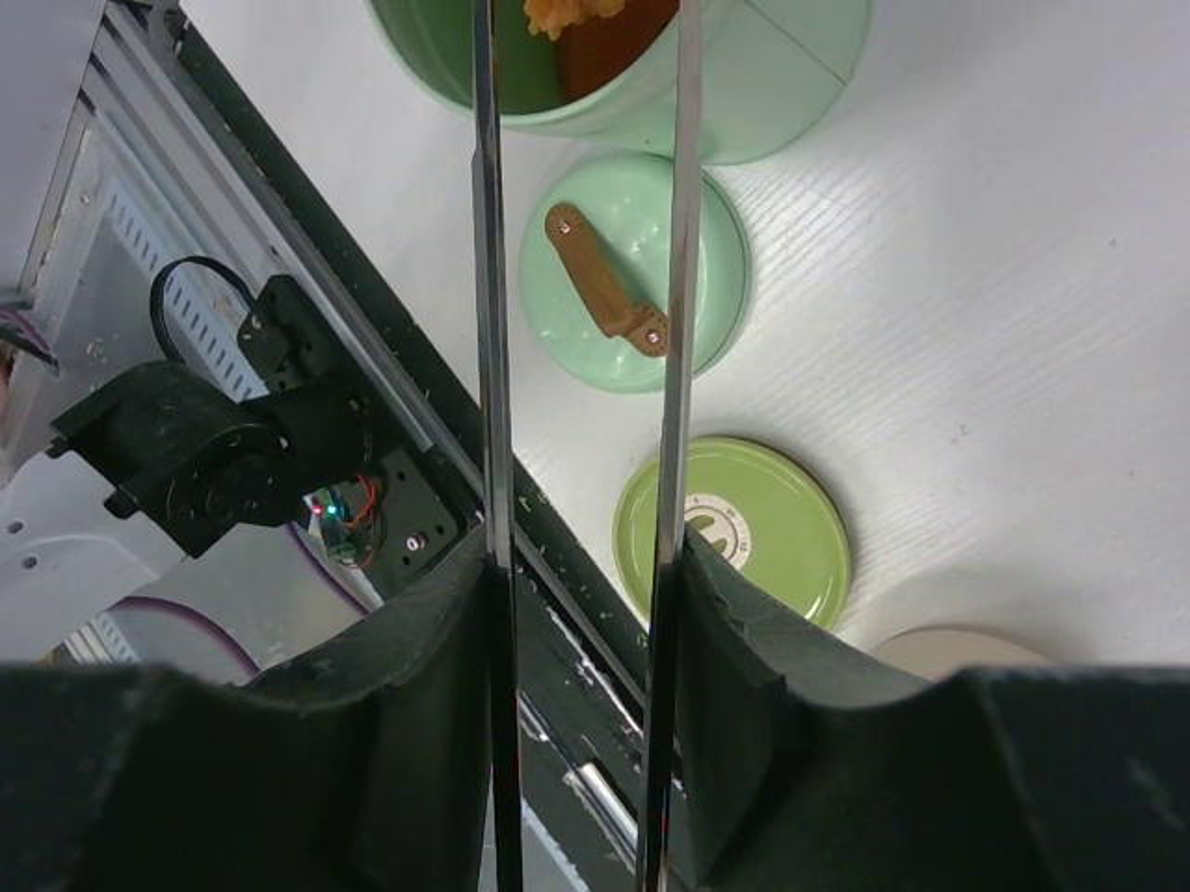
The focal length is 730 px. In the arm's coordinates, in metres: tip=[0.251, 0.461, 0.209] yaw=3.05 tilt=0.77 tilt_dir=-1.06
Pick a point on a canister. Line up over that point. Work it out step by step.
Canister: at (744, 95)
Spot straight below the gripper: (804, 381)
Gap right in the image ≈ -0.005 m
Gap up in the image ≈ 0.100 m
Image right, in the arm's axes = (cos(yaw), sin(yaw)) = (cos(3.05), sin(3.05)) = (-0.996, 0.091)
Image up, in the arm's axes = (-sin(yaw), cos(yaw)) = (-0.091, -0.996)
Move = gap right × image right + gap up × image up = -0.005 × (-0.996, 0.091) + 0.100 × (-0.091, -0.996) = (-0.004, -0.100) m
New position = tip + move = (0.251, 0.461) + (-0.004, -0.100) = (0.247, 0.361) m
Distance to move = √((-0.004)² + (-0.100)²) = 0.100 m
Lined up already (within 0.02 m)? 0.100 ≥ 0.02, so no
